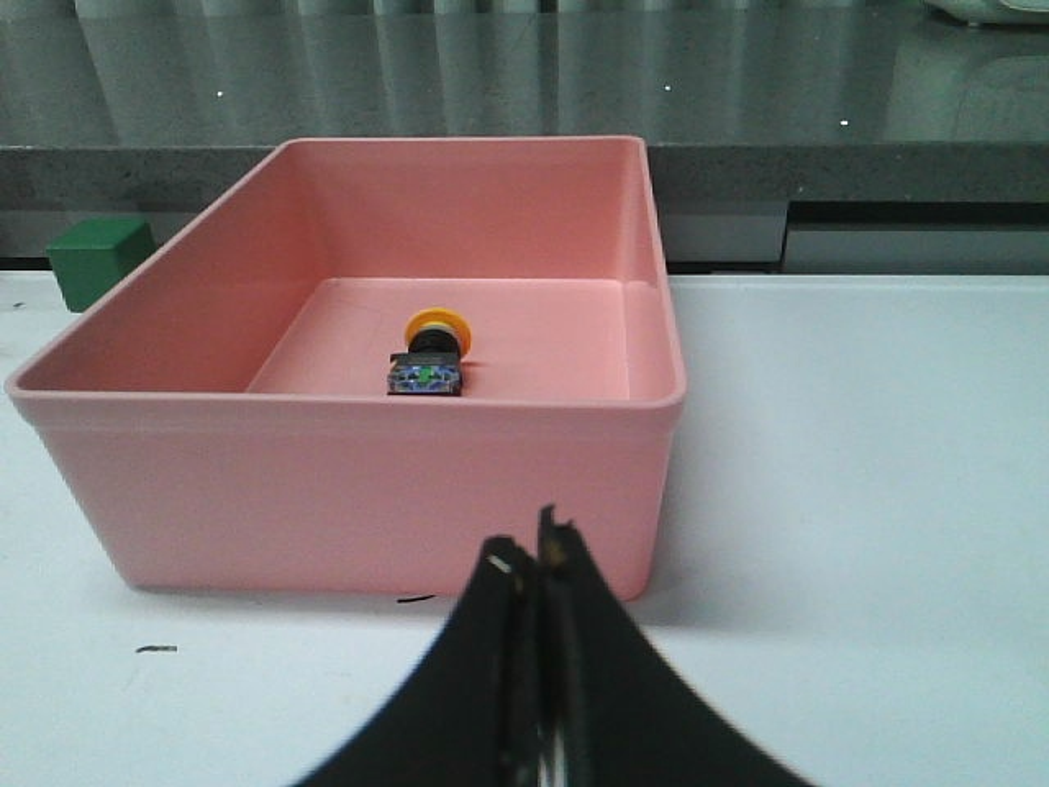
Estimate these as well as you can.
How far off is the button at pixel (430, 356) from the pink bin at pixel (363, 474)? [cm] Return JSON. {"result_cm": 14.7}
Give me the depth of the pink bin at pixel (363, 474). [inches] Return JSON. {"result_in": 11.3}
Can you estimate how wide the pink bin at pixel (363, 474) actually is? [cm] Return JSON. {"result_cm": 23.7}
